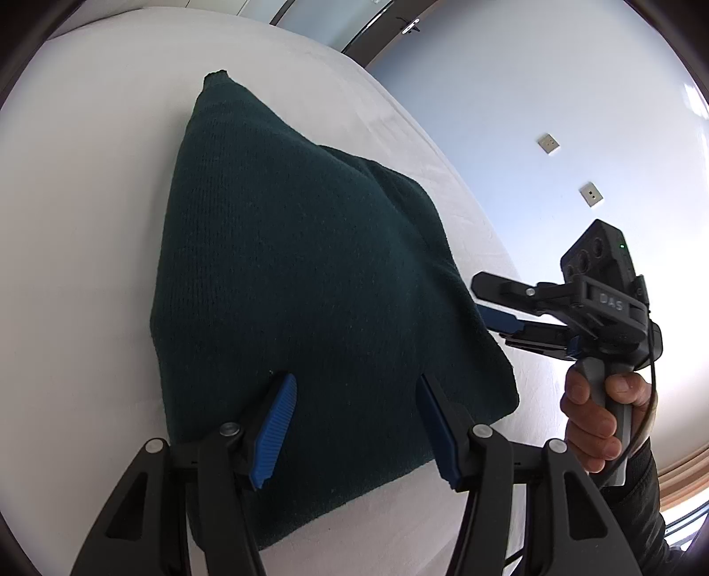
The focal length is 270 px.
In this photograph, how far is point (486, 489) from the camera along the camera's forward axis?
1.98 inches

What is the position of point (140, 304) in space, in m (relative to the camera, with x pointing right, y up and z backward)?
(-0.106, 0.001, -0.105)

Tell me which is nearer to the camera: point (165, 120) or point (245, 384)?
point (245, 384)

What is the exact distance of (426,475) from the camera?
0.16 metres

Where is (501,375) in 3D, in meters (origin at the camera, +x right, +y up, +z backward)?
(0.122, -0.057, -0.197)

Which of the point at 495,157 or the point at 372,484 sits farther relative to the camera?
the point at 495,157

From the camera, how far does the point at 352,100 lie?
42.6cm

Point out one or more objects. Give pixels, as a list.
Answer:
- white bed (79, 186)
- doorway (390, 31)
- dark green sweater (301, 275)

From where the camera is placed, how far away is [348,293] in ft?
0.48

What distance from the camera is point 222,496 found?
0.05 m

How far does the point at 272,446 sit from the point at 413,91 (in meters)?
2.00

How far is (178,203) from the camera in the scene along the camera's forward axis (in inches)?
4.27

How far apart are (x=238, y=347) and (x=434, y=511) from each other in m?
0.17

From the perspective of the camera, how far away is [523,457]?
0.208 feet

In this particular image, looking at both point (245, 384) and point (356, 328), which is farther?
point (356, 328)

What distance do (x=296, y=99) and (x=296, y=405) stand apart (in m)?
0.38

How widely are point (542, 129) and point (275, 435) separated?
1544 millimetres

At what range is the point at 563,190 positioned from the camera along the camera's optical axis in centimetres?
88.3
